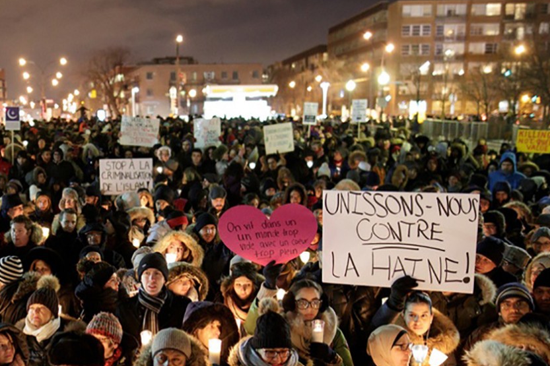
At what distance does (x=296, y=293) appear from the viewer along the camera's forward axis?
379cm

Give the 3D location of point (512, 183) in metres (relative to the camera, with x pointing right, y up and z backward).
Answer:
(3.94, 0.00, -9.66)

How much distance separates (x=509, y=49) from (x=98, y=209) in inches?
1707

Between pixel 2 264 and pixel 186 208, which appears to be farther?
pixel 186 208

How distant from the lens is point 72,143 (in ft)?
46.8

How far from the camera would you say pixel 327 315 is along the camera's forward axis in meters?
3.87

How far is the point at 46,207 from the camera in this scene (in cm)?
738

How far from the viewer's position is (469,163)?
1189 cm

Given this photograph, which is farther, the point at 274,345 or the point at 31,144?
the point at 31,144

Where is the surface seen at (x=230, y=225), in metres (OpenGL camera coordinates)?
(-0.36, -0.34, -4.67)

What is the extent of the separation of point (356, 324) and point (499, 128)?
25.9 meters

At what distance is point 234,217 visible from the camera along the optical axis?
468cm

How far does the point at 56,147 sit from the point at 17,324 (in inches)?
319

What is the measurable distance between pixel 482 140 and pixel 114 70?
66.4 m

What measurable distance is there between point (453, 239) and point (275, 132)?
8.03 metres

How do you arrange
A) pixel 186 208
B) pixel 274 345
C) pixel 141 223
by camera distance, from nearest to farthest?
pixel 274 345
pixel 141 223
pixel 186 208

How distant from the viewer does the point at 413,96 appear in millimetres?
75835

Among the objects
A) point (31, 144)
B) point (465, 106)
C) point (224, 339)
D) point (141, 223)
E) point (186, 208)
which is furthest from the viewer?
point (465, 106)

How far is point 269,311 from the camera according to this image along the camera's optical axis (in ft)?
11.1

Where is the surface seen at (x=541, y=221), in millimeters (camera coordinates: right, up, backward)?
(2928, -429, -6408)

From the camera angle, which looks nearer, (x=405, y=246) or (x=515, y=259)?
(x=405, y=246)

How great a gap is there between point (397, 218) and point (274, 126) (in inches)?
308

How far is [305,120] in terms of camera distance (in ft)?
54.5
